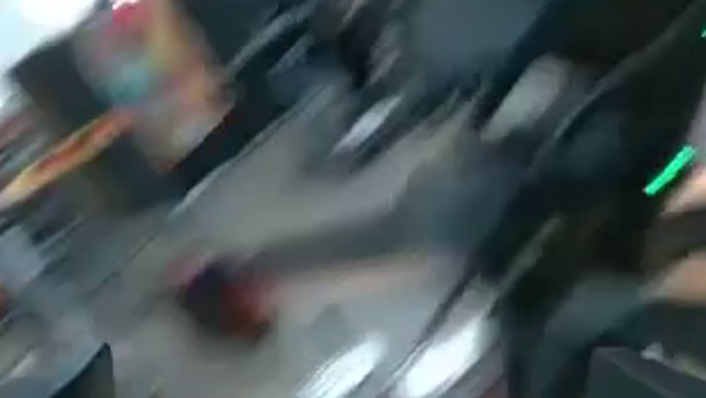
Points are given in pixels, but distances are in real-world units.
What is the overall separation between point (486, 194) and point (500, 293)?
0.067m

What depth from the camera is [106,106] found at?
4160 millimetres

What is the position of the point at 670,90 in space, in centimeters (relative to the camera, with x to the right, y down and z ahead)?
(11.4, -3.9, 28.4)

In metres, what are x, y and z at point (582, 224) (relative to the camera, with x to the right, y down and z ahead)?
(0.085, 0.010, 0.287)

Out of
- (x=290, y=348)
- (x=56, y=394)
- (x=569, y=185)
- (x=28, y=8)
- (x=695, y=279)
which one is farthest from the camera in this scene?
(x=28, y=8)

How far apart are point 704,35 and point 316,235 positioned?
3.630 metres

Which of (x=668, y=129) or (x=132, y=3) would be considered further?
(x=132, y=3)

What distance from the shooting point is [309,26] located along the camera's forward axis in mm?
4374

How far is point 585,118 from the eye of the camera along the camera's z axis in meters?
0.282

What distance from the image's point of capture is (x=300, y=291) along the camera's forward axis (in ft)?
11.086

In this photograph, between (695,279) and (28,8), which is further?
(28,8)

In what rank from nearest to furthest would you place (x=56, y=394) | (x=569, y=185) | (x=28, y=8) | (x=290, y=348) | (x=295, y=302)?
(x=56, y=394) < (x=569, y=185) < (x=290, y=348) < (x=295, y=302) < (x=28, y=8)

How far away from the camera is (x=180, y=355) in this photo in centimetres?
343.8

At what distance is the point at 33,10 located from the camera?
4009 mm

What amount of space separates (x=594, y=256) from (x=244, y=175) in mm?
4241

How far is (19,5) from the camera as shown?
13.043 feet

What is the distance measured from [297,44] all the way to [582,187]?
13.829 feet

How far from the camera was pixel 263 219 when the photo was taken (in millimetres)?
4406

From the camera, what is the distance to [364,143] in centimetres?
450.5

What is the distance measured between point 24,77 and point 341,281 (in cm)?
213.5

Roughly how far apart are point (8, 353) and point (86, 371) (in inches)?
142.17

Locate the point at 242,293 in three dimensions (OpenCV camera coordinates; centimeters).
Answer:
(-46.7, 39.6, 308.0)

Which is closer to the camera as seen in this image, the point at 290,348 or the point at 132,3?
the point at 290,348
